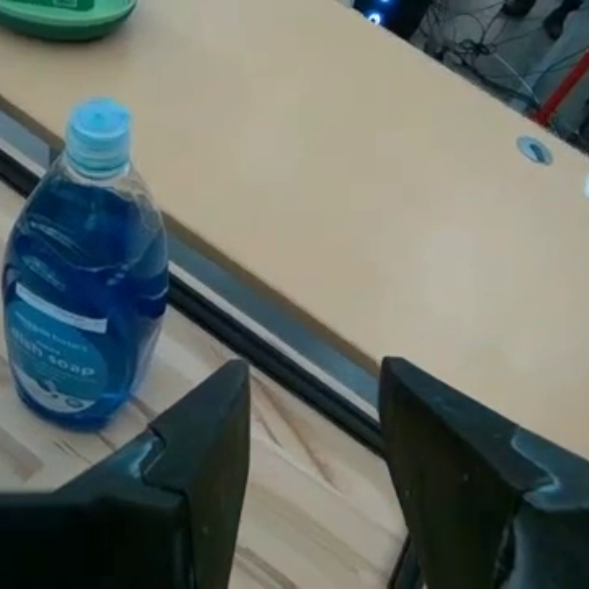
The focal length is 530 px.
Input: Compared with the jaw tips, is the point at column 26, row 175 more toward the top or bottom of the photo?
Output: top
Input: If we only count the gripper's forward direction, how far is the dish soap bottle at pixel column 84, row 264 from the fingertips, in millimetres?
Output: about 173 mm
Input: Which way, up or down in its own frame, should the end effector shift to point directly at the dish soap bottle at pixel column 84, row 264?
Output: down
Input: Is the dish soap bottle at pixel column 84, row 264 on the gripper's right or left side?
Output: left
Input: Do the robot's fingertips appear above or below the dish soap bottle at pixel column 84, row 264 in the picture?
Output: below
